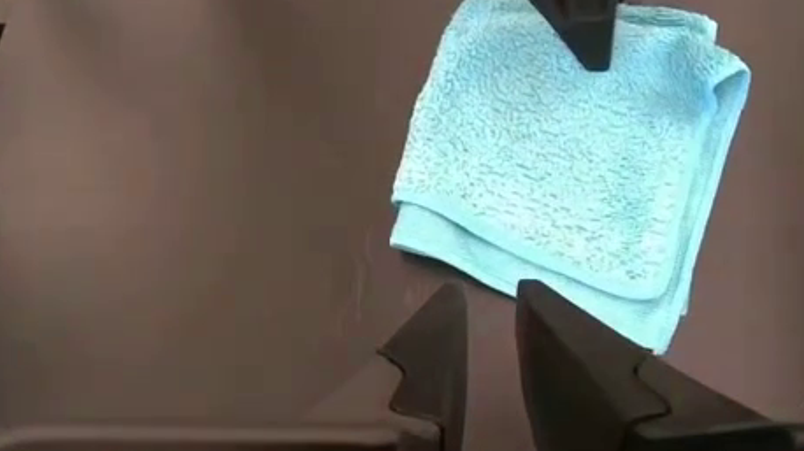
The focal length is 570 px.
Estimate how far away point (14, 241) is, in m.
0.32
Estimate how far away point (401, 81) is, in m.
0.33
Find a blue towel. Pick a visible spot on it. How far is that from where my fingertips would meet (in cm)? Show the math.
Where the fingertips would meet: pixel (488, 303), depth ~ 10.9 cm
Blue towel: pixel (562, 162), depth ~ 29.1 cm
Forward = object depth - fingertip depth = 29.1 - 10.9 = 18.2 cm
Right of the fingertips ~ 5.5 cm
Down from the fingertips ~ -4.1 cm
Distance = sqrt(forward**2 + right**2 + down**2) = sqrt(18.2**2 + 5.5**2 + (-4.1)**2) = 19.4 cm
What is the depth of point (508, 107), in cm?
30.1
